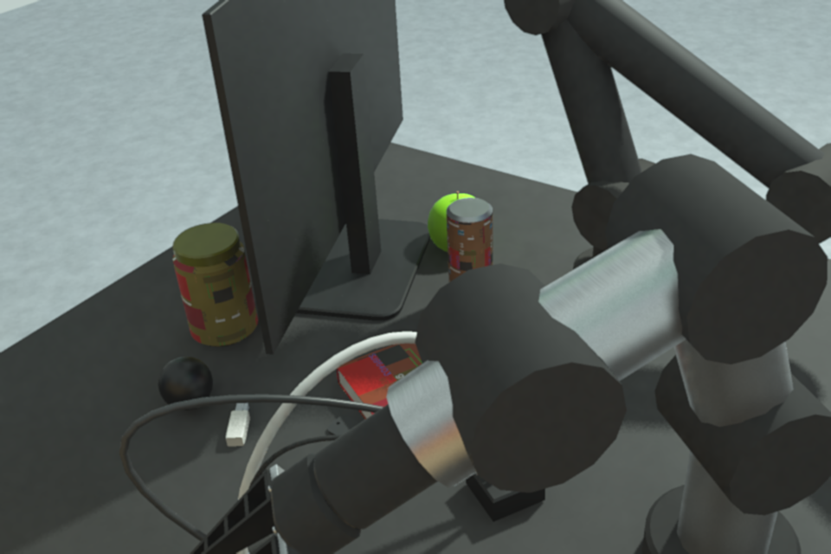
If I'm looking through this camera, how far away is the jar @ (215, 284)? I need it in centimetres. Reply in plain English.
The camera is separated from the jar @ (215, 284) by 100 cm.
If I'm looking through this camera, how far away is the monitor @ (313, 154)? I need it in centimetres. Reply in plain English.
The camera is separated from the monitor @ (313, 154) by 98 cm.
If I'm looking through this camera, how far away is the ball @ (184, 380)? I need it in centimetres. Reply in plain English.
The camera is separated from the ball @ (184, 380) by 93 cm.
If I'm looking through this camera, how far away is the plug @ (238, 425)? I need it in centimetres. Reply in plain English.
The camera is separated from the plug @ (238, 425) by 92 cm.
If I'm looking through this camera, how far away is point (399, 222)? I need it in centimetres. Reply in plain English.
The camera is separated from point (399, 222) by 125 cm.
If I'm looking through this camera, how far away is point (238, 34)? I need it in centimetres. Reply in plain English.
The camera is separated from point (238, 34) by 77 cm.
